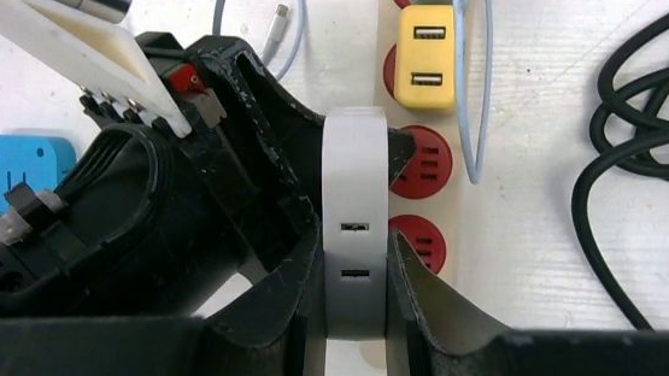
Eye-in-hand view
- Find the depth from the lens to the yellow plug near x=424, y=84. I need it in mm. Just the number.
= 185
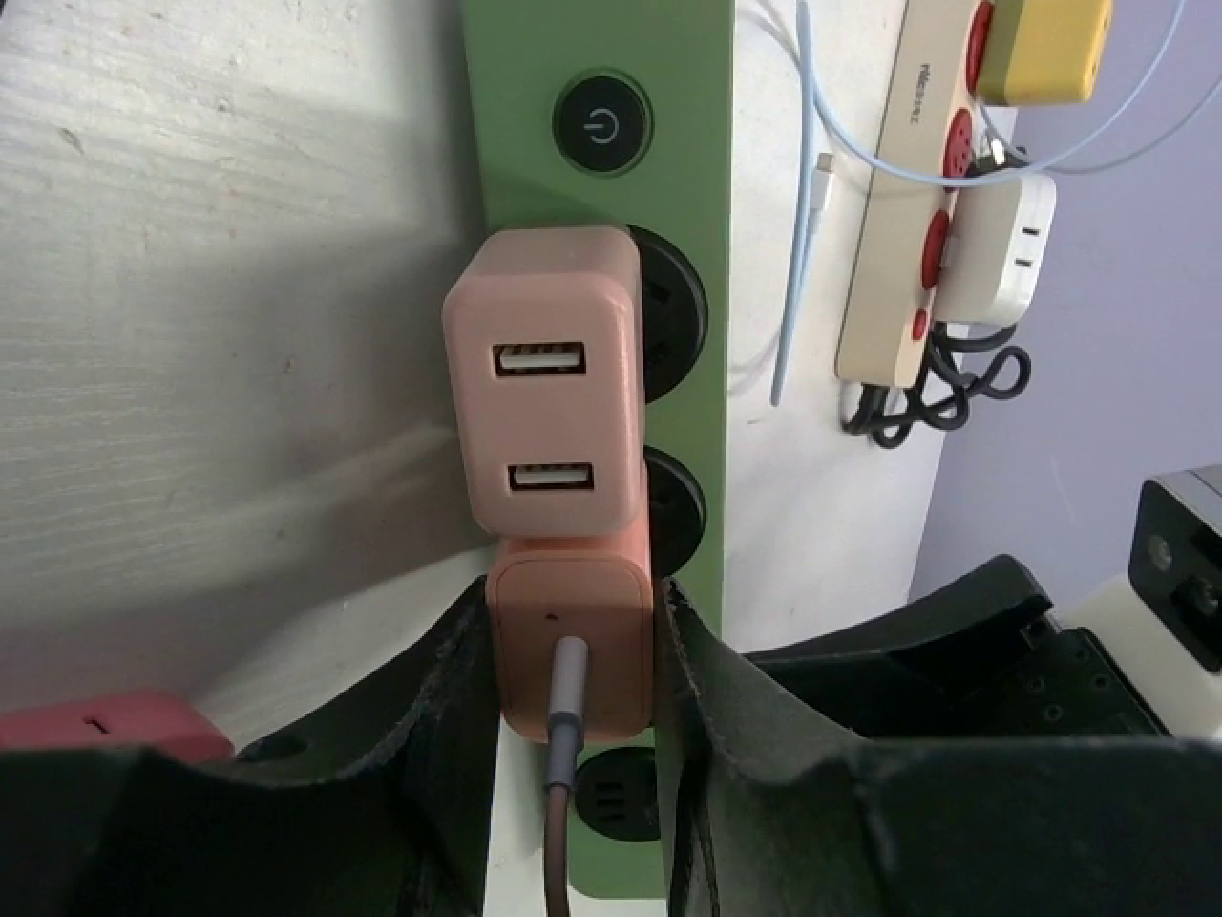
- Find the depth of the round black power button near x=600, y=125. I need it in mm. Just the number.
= 126
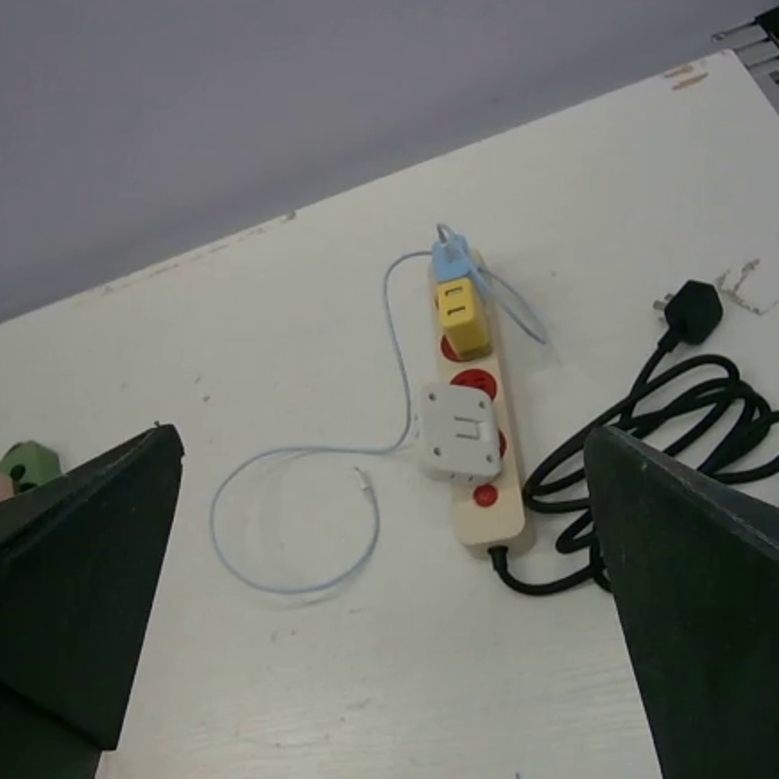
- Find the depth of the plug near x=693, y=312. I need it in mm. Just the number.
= 468
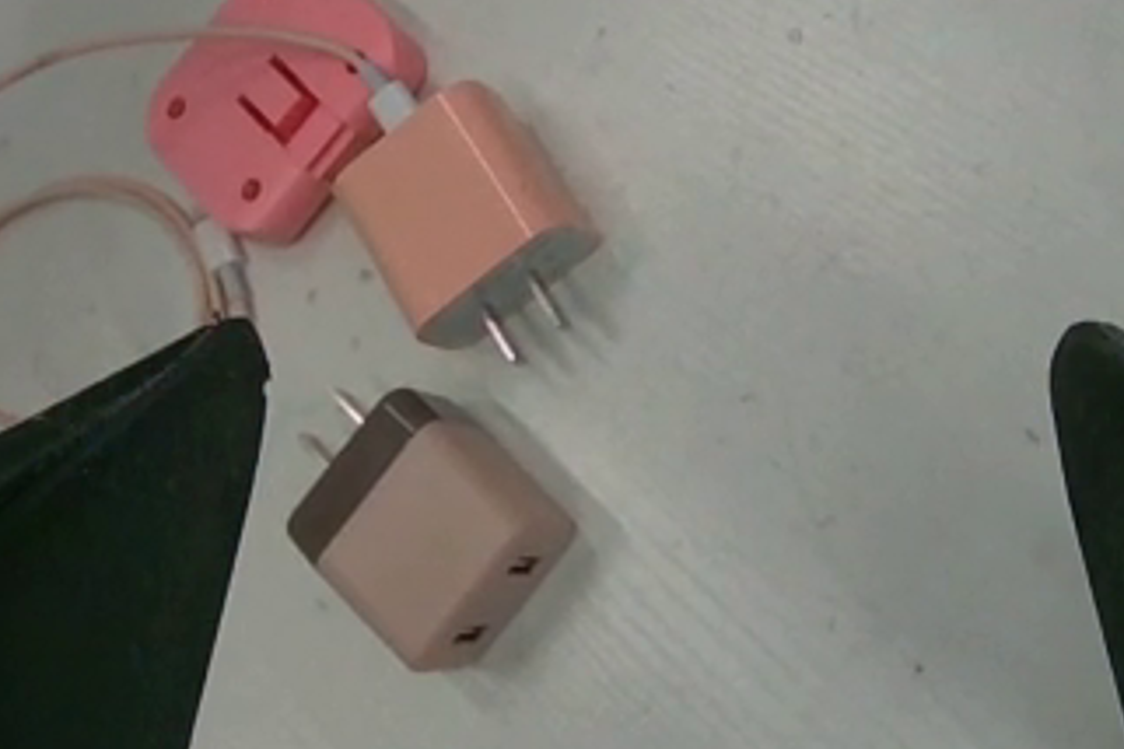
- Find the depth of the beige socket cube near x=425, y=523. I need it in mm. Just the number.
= 274
